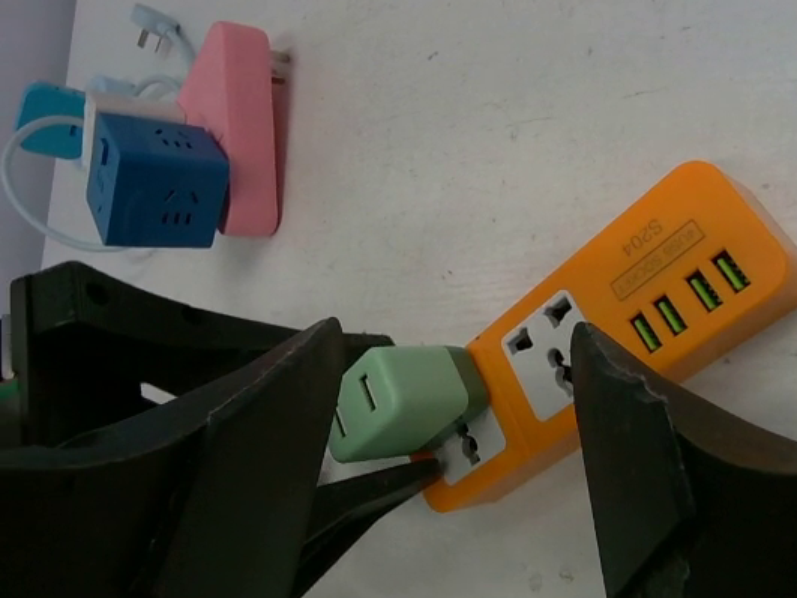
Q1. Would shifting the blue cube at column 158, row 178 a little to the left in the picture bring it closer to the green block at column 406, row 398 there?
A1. no

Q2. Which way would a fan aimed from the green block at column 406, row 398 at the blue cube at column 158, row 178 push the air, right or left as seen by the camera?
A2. left

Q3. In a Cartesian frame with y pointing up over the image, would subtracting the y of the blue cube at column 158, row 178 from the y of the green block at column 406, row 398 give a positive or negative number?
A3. negative

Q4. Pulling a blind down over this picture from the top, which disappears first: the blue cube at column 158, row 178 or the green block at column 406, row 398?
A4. the blue cube

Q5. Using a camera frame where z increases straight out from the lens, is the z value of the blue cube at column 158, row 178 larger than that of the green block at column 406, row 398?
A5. yes

